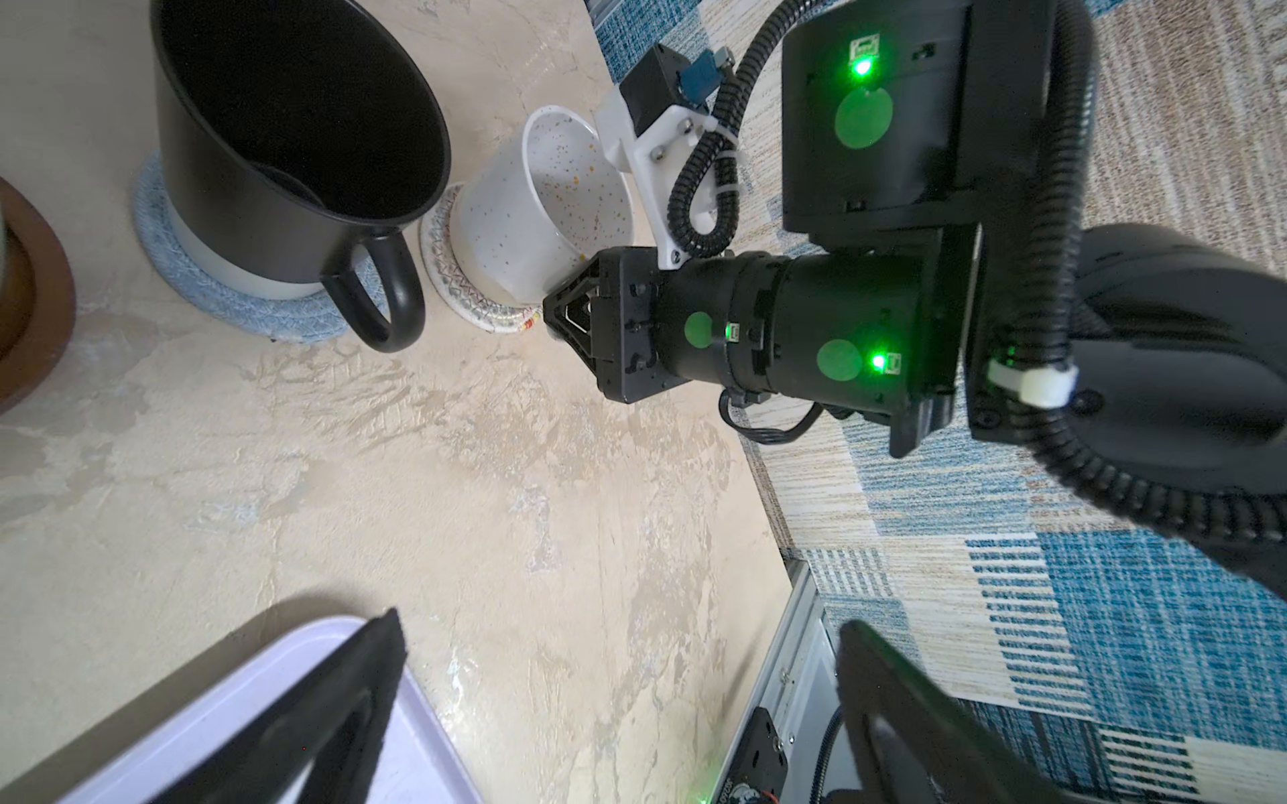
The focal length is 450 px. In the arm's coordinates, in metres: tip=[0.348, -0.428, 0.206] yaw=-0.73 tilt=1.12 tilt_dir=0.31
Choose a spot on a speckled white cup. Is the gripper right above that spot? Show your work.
Speckled white cup: pixel (520, 199)
Going straight down, the gripper lands at: (332, 626)
Gap right in the image: about 0.018 m
Gap up in the image: about 0.189 m
Image right, in the arm's axes = (cos(yaw), sin(yaw)) = (cos(-0.73), sin(-0.73)) = (0.745, -0.667)
Image up, in the arm's axes = (-sin(yaw), cos(yaw)) = (0.667, 0.745)
Move = gap right * image right + gap up * image up = 0.018 * (0.745, -0.667) + 0.189 * (0.667, 0.745) = (0.139, 0.129) m
New position = tip + move = (0.348, -0.428) + (0.139, 0.129) = (0.487, -0.299) m
Distance to move = sqrt(0.139^2 + 0.129^2) = 0.190 m
Lined up (within 0.02 m)? 0.190 >= 0.02, so no
